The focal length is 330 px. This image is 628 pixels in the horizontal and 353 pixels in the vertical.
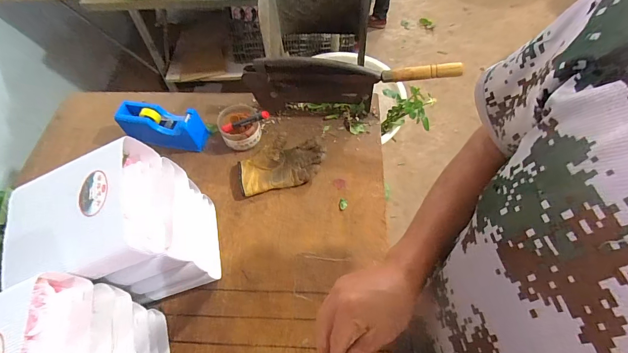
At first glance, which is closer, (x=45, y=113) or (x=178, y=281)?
(x=178, y=281)

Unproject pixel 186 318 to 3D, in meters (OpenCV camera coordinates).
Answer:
(-0.246, 0.274, 0.642)

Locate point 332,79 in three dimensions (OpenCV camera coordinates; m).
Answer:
(0.043, -0.233, 0.798)

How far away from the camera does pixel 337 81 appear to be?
2.626 feet

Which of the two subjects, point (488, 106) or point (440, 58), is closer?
point (488, 106)

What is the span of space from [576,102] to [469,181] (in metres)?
0.190

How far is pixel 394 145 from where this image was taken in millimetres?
1630

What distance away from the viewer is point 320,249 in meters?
0.701

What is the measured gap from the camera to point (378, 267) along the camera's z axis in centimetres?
38.8

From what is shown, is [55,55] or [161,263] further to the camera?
[55,55]

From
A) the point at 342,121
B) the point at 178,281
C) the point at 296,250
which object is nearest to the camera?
the point at 178,281

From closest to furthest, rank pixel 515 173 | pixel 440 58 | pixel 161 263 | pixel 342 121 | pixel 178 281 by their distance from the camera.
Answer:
pixel 515 173 < pixel 161 263 < pixel 178 281 < pixel 342 121 < pixel 440 58

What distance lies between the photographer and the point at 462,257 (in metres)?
0.321

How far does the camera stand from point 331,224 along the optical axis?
73.0cm

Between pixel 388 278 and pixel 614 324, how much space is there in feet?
0.655

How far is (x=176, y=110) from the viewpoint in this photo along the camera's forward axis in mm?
903

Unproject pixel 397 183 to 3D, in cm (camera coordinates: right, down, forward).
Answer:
(39.5, 3.4, 156.0)

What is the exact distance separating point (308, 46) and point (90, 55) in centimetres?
103.2

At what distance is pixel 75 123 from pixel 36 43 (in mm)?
802

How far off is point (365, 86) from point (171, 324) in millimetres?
654

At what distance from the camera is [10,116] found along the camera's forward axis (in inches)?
50.65

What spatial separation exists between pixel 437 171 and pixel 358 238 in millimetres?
1010

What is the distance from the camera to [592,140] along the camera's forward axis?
8.42 inches
